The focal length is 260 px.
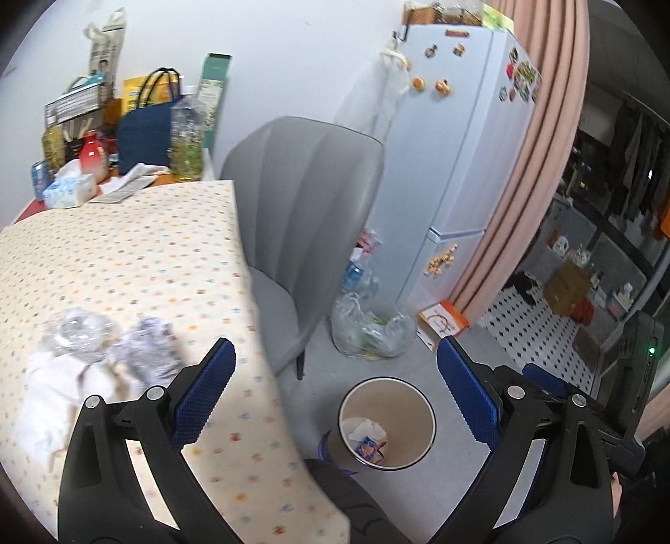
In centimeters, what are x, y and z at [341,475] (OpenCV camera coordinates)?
(1.2, 35.6, 33.6)

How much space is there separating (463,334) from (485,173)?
942mm

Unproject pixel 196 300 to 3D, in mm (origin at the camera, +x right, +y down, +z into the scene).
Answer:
(-160, 38, 267)

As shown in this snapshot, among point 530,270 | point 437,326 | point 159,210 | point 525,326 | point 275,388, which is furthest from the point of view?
point 530,270

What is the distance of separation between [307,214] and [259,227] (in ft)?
0.599

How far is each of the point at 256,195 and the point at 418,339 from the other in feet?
3.463

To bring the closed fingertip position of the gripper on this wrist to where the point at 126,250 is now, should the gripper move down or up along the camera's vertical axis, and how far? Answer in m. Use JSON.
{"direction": "up", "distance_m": 0.062}

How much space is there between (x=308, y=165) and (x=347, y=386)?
0.847 metres

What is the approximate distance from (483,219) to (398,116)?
23.77 inches

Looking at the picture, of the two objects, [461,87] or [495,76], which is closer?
[495,76]

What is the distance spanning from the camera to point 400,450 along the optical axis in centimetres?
57.5

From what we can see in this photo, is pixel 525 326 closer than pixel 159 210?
No

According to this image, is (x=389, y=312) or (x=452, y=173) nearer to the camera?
(x=452, y=173)

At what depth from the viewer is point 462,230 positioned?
992 millimetres

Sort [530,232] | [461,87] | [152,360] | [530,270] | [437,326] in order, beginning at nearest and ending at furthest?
[152,360]
[461,87]
[530,232]
[437,326]
[530,270]

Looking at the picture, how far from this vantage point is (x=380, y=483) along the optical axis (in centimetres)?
67.1

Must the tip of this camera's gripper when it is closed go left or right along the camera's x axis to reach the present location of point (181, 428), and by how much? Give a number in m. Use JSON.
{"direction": "left", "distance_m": 0.047}

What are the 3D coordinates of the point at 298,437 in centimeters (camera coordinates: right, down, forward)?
(-12.9, 61.0, 77.4)

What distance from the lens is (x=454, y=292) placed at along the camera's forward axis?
1.369m

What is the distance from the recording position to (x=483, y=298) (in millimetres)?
1219

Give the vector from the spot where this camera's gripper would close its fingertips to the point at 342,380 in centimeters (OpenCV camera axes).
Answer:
(3.2, 43.6, 87.6)

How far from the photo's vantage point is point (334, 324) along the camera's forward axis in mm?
1083

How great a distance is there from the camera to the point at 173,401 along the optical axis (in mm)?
62

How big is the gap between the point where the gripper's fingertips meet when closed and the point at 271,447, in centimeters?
12.8

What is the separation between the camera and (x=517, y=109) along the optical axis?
67.9 cm

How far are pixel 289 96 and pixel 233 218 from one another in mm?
716

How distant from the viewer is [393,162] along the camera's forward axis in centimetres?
102.7
